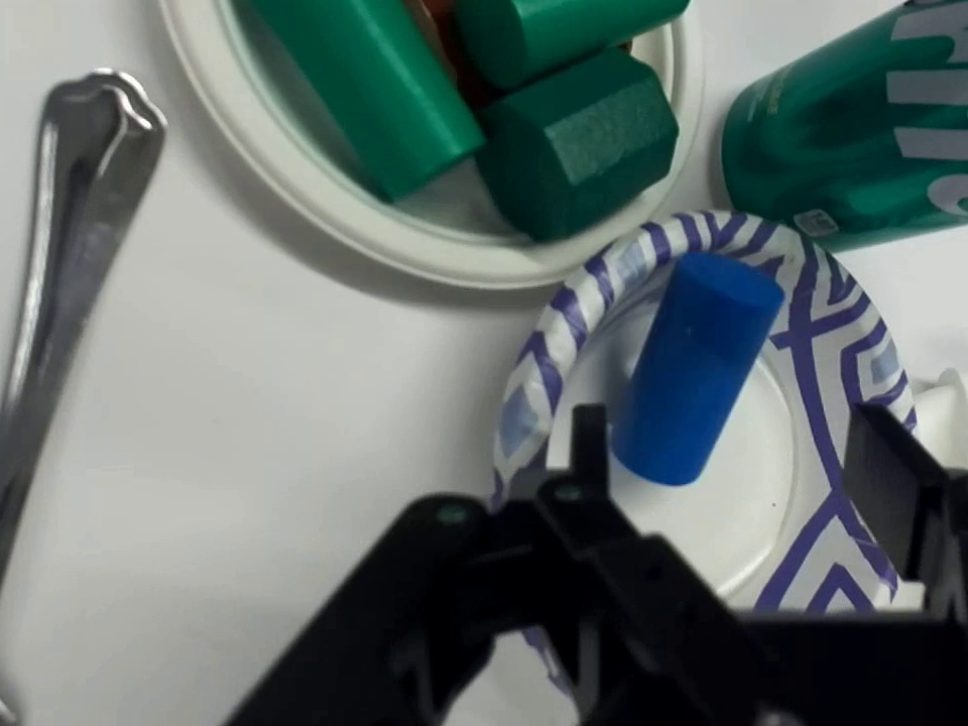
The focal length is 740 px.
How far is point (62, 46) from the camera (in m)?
0.161
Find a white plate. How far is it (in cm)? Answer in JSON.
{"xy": [384, 247], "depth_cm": 18.3}
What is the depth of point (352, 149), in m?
0.186
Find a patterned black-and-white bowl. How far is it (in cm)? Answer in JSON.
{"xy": [828, 338], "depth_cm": 24.1}
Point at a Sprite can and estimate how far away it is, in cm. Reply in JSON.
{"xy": [909, 132], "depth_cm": 19.0}
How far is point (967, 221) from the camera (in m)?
0.207
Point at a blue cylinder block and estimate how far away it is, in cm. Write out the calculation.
Location: (697, 367)
Endpoints: (648, 480), (738, 261)
Apparent size = sqrt((738 - 648)^2 + (480 - 261)^2) = 237 px
Physical size ≈ 6.5 cm
Depth = focal length * physical size / apparent size = 740 * 6.5 / 237 = 20.3 cm
